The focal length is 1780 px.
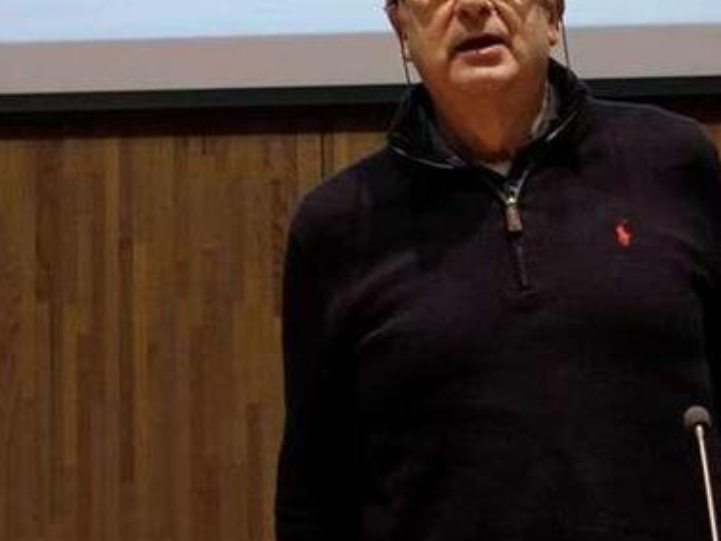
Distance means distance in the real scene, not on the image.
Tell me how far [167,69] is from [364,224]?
1.63m

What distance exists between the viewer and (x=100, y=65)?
328 cm

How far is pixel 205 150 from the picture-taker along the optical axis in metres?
3.28

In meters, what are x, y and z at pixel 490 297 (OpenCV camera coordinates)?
(0.12, 0.02, 1.60)

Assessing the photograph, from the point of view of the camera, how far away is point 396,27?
1.79 meters

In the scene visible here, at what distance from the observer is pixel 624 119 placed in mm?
1739

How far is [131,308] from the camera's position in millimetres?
3232

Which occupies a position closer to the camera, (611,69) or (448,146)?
(448,146)

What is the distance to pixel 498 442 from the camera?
155 cm

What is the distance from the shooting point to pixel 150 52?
328 centimetres

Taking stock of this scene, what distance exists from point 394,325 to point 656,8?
1.79 meters

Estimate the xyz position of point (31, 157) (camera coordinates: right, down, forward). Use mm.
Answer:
(-606, -208, 3298)

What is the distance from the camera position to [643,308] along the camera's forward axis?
1.59m

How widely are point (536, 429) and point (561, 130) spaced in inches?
12.2

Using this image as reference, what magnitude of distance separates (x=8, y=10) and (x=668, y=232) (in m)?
1.94

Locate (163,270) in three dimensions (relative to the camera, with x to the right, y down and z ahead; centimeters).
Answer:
(-36, 0, 324)

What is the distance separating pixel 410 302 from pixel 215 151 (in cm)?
169

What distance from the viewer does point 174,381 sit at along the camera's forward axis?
10.5 ft

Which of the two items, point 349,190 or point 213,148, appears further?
point 213,148

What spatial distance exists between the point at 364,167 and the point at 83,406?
1.55 meters

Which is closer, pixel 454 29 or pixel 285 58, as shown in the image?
pixel 454 29
